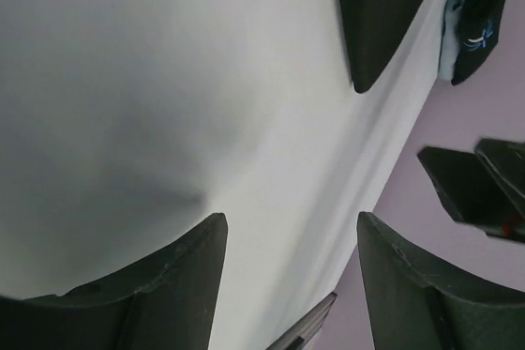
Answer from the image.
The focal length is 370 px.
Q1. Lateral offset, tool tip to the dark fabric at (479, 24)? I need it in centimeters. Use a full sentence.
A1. To line the gripper up with the dark fabric at (479, 24), it needs to move 22.2 cm to the right.

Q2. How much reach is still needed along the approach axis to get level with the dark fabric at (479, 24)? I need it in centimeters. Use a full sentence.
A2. Only counting the approach direction, the dark fabric at (479, 24) is forward of the fingertip plane by 32.1 cm.

